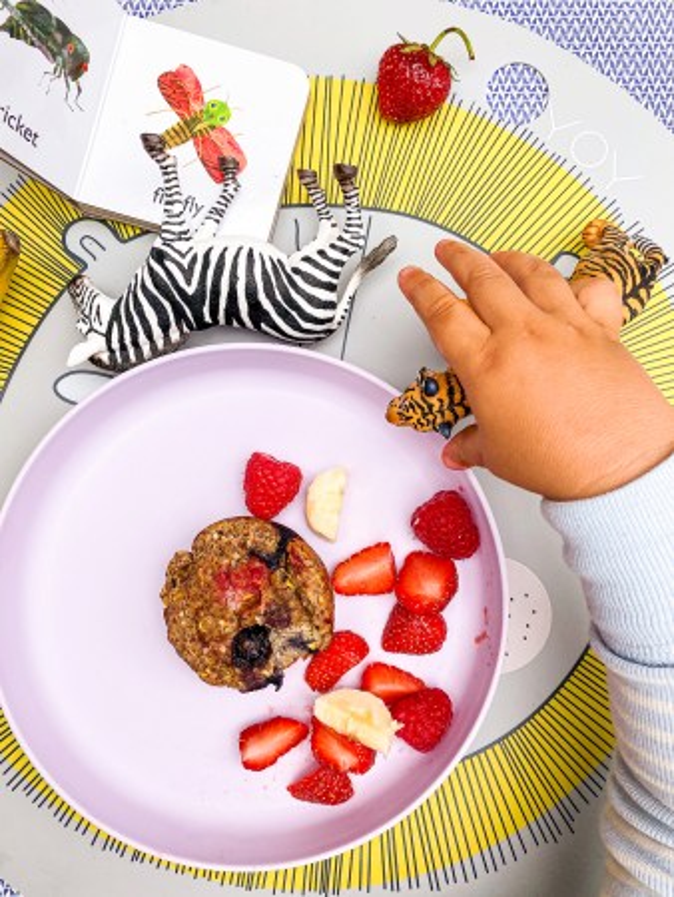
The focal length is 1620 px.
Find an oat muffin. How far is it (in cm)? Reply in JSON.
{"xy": [246, 602], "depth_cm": 59.2}
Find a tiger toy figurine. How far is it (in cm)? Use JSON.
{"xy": [599, 262], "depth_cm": 60.3}
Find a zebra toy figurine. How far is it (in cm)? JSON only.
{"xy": [224, 278], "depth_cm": 60.5}
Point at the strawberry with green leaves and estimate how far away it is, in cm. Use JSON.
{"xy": [415, 78], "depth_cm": 61.5}
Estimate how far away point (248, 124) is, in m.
0.63
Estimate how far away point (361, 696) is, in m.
0.60
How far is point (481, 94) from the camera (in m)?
0.64
